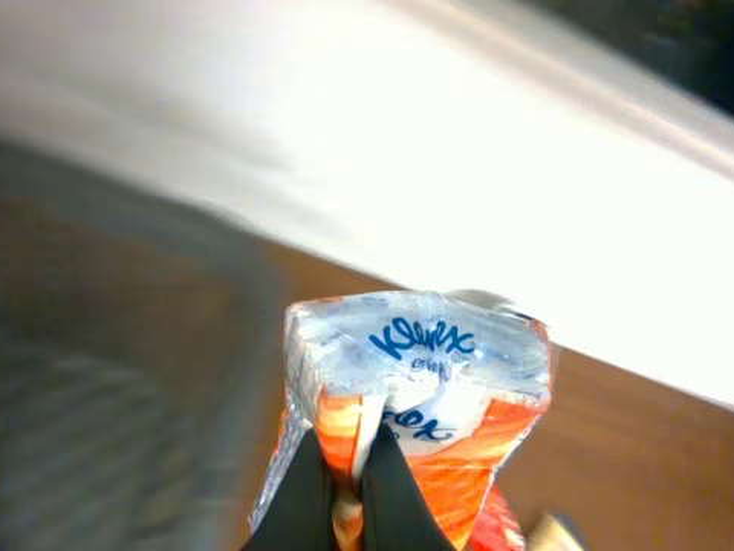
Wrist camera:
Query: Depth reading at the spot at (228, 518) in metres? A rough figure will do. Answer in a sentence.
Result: I'd estimate 0.49 m.
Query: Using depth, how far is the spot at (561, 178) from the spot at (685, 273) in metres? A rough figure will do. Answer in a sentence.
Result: The distance is about 0.23 m.
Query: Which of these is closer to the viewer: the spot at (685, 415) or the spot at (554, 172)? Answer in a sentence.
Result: The spot at (554, 172) is closer.
